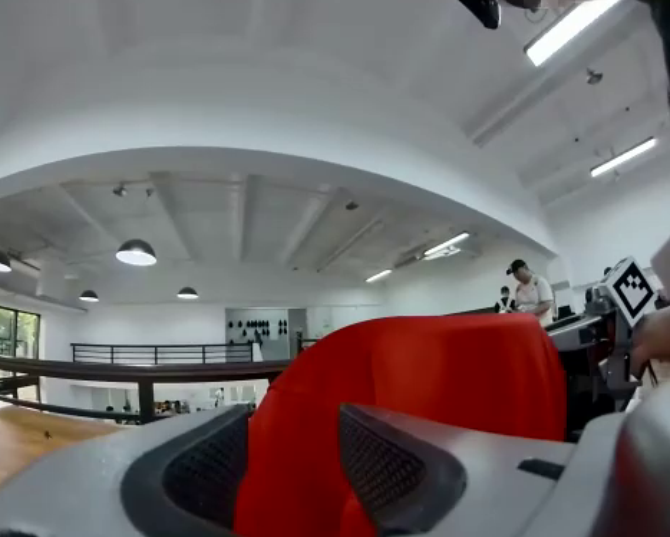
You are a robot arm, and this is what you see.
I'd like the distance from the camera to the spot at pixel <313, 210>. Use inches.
185.6 inches

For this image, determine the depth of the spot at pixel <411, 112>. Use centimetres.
237.7 centimetres

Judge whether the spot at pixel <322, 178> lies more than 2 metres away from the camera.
no

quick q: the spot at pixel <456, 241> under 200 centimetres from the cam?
no

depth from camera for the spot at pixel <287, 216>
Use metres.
4.936 metres

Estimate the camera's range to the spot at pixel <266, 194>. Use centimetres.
411.4 centimetres

